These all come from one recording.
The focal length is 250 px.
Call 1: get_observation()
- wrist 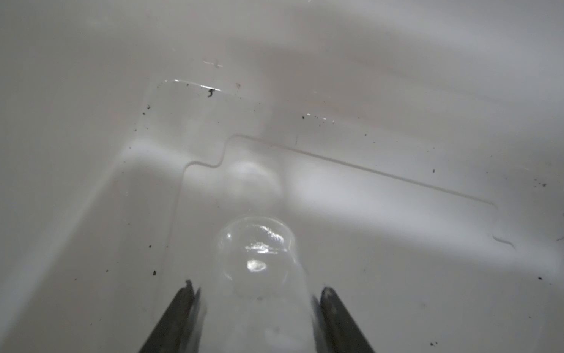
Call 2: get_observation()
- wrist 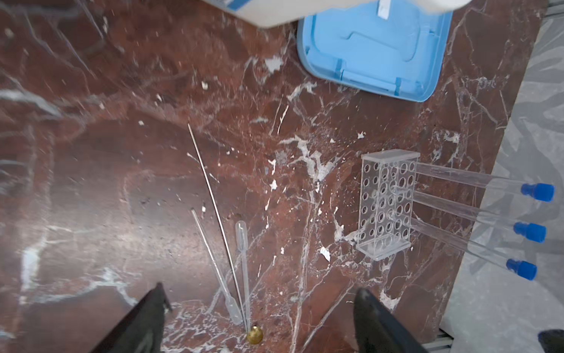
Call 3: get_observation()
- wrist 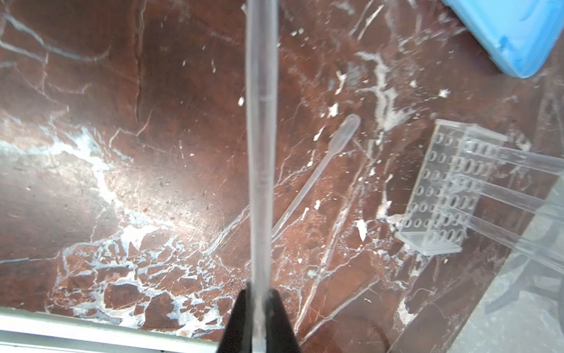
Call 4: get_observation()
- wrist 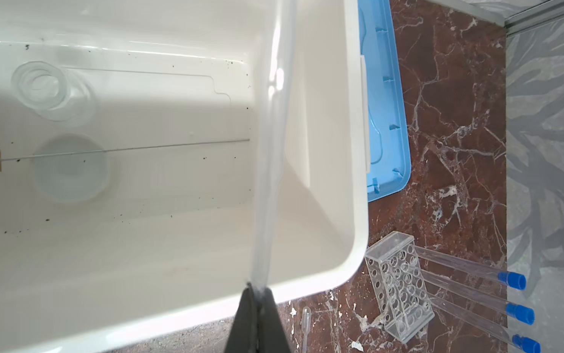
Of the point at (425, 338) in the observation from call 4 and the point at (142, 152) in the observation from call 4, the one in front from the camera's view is the point at (142, 152) in the observation from call 4.
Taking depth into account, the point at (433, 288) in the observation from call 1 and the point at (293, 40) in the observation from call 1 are 0.166 m apart.
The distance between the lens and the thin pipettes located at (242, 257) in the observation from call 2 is 0.295 m.
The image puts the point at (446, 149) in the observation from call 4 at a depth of 0.511 m.
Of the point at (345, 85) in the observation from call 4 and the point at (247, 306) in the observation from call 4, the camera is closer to the point at (247, 306) in the observation from call 4.
